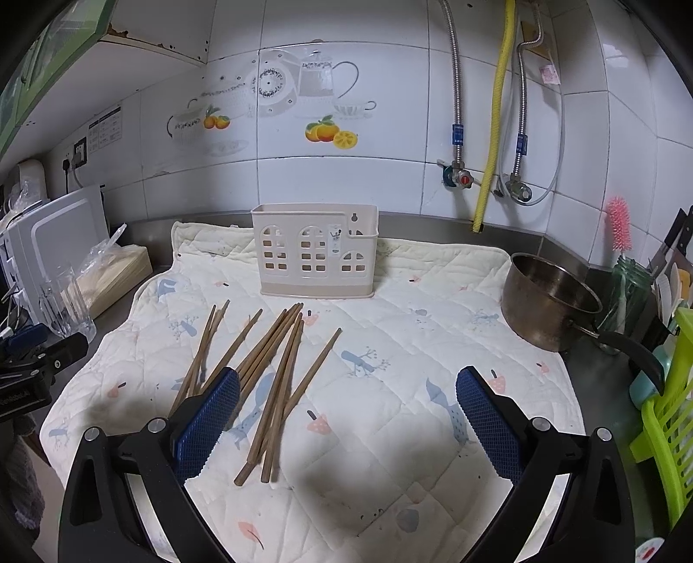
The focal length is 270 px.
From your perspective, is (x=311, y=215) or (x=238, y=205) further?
(x=238, y=205)

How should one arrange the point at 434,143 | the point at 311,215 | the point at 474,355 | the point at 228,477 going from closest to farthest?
1. the point at 228,477
2. the point at 474,355
3. the point at 311,215
4. the point at 434,143

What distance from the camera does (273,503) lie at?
162 millimetres

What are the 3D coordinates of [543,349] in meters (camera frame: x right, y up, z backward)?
(0.306, -0.085, -0.324)

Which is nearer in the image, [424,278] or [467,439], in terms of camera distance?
[467,439]

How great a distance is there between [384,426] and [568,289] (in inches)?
16.61

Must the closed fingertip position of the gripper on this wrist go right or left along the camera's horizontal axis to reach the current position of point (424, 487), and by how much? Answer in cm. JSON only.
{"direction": "right", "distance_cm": 6.6}

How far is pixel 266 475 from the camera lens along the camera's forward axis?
0.588 feet

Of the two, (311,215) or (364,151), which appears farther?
(364,151)

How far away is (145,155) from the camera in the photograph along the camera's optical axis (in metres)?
0.45

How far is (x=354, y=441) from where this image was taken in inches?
8.76

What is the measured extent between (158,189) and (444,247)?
673 millimetres

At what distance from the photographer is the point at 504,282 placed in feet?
1.61

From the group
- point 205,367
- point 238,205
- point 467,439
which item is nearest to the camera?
point 467,439

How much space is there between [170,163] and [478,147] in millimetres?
671

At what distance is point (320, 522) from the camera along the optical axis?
0.494ft

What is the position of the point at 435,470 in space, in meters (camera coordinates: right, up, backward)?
(0.080, -0.157, -0.190)

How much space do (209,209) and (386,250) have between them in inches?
15.70

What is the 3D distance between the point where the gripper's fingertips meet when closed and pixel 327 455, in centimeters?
13.5

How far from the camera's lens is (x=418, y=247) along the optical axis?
1.668 ft

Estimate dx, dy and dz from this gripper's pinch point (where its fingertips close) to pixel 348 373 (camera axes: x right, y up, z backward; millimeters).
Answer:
(2, -55, -170)

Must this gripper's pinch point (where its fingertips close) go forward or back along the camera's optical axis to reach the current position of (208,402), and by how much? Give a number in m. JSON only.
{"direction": "back", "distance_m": 0.050}

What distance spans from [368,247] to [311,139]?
25.1 cm

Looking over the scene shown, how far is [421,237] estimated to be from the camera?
0.51 meters

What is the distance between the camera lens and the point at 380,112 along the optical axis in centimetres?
41.2

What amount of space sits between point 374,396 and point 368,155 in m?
0.42

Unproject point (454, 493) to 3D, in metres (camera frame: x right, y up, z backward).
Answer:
(0.093, -0.171, -0.167)
